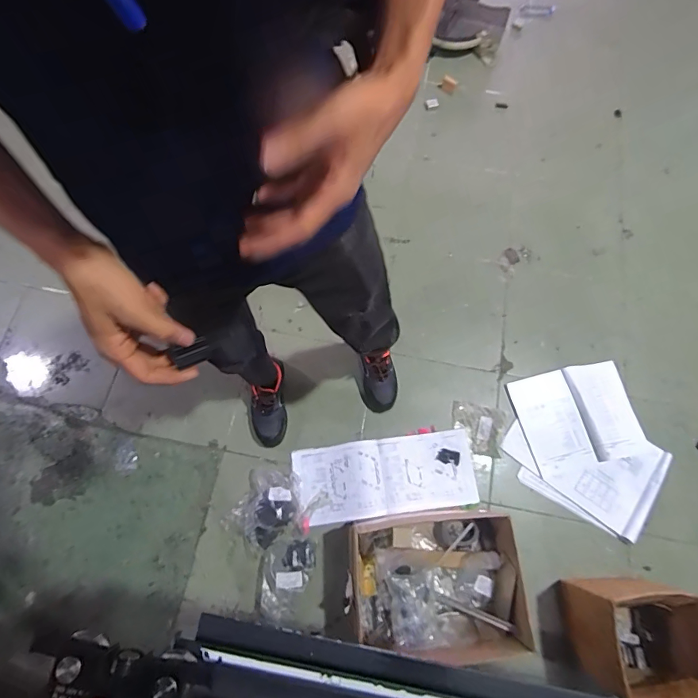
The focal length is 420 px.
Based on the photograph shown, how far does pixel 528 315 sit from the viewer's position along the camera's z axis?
131.3 centimetres

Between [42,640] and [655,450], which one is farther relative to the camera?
[655,450]

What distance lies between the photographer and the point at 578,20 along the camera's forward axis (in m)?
1.672

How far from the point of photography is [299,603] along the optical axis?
1.015 metres

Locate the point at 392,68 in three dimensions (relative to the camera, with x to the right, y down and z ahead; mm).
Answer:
(32, -206, 304)

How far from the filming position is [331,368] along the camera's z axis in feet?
4.257

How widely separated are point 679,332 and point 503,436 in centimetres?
62.0

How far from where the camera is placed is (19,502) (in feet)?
3.658

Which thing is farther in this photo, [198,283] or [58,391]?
[58,391]

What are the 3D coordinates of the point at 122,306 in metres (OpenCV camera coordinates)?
(-0.190, -0.036, 0.349)

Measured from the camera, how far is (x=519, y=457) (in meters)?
1.159

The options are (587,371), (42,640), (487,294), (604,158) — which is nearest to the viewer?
(42,640)

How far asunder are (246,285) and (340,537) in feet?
2.624

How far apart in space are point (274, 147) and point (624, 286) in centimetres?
138.3

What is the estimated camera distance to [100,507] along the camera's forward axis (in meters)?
1.129

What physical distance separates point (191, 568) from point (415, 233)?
1.212 metres

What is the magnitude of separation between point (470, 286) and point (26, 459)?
55.86 inches

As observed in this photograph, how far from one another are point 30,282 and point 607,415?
1.826 metres

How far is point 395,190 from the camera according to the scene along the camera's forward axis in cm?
148.8

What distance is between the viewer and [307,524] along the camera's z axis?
1105mm

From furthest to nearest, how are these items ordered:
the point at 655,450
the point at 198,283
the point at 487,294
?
1. the point at 487,294
2. the point at 655,450
3. the point at 198,283

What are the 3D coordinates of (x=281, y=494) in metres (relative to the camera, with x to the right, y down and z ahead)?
(-0.179, 0.385, 1.102)

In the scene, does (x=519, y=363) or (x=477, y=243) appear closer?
(x=519, y=363)
